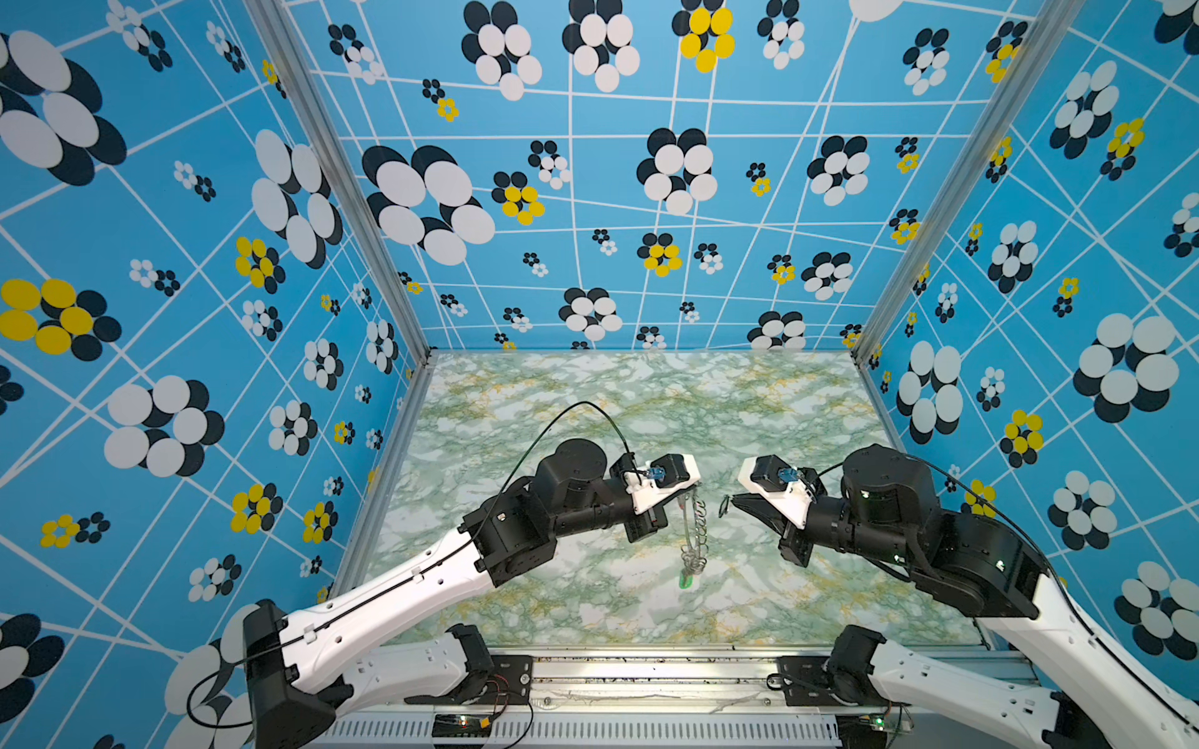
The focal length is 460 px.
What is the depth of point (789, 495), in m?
0.48
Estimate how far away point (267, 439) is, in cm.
73.1
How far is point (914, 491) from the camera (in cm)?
40.5
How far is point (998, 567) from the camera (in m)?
0.40
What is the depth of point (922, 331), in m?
1.02
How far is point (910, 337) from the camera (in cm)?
106.8
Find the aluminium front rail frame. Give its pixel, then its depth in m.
(583, 702), 0.732 m
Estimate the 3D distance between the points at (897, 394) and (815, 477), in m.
0.73
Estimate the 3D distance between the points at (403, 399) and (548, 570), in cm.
61.0
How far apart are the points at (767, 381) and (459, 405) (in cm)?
76.8
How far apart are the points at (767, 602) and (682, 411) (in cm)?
44.7
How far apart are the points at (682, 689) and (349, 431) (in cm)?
79.8
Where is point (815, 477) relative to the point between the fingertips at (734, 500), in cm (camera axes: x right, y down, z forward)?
8.0, -4.2, -6.0
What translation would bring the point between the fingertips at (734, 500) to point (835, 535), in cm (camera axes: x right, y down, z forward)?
7.8, 1.0, -11.6
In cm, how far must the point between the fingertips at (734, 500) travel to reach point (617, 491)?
16.9
